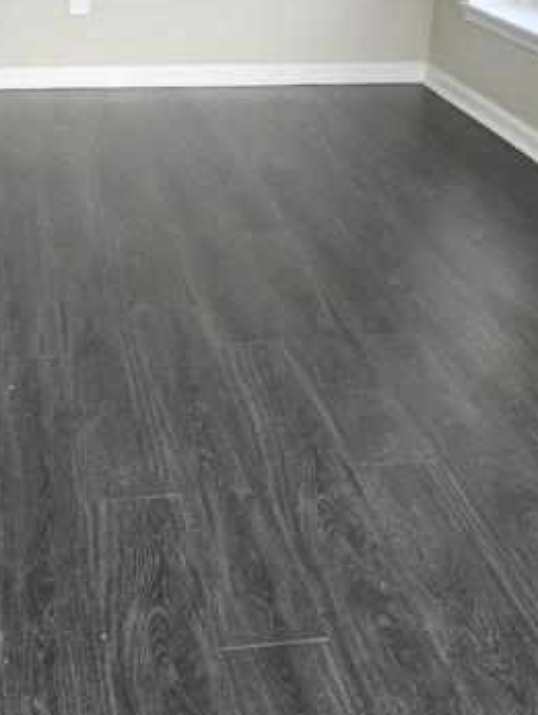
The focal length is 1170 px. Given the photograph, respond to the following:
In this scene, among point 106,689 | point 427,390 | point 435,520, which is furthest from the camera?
point 427,390

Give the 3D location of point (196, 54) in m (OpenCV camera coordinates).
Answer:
(-0.31, -1.32, 4.98)

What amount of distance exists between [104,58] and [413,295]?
2.34 metres

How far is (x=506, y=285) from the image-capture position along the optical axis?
3260 mm

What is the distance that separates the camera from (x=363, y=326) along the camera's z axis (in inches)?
117

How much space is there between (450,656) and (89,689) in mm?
566

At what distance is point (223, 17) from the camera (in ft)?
16.2

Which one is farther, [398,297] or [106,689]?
[398,297]

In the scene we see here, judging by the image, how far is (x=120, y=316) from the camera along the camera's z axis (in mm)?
2931

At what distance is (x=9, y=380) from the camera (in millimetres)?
2607

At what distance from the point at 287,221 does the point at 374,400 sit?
1.11m

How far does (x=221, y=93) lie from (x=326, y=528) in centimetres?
311

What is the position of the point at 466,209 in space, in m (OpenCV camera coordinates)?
(0.63, -0.48, 3.79)

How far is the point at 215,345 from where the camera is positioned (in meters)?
2.83

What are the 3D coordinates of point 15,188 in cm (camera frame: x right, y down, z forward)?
(-83, -55, 374)

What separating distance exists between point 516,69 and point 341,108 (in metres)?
0.74

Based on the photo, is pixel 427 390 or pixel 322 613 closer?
pixel 322 613

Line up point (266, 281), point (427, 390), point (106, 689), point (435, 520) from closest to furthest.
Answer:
point (106, 689) → point (435, 520) → point (427, 390) → point (266, 281)

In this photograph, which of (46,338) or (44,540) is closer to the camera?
(44,540)

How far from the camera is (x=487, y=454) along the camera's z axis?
247 centimetres

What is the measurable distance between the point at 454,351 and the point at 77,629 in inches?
51.4

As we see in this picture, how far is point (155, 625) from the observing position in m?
1.93

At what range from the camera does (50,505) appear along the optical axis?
2.20 meters
